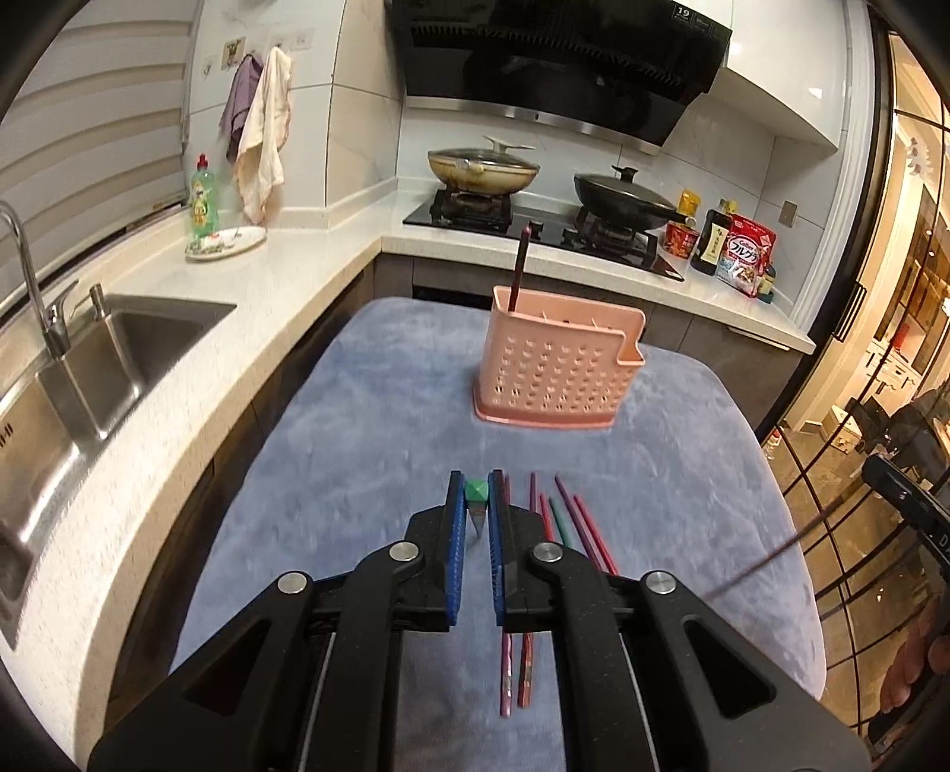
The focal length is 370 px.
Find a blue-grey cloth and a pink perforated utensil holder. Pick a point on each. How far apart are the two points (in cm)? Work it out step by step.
Blue-grey cloth: at (677, 486), depth ~ 39.2 cm
Pink perforated utensil holder: at (562, 360), depth ~ 38.0 cm
Offset in the image plane ~ 22.0 cm
Depth offset = 39.2 - 38.0 = 1.2 cm
Distance = sqrt(offset in the image plane**2 + depth offset**2) = sqrt(22.0**2 + 1.2**2) = 22.0 cm
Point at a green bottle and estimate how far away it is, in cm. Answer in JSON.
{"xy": [202, 183], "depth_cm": 61.6}
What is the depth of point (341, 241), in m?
0.70
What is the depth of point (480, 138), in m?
1.07
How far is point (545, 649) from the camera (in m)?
0.24
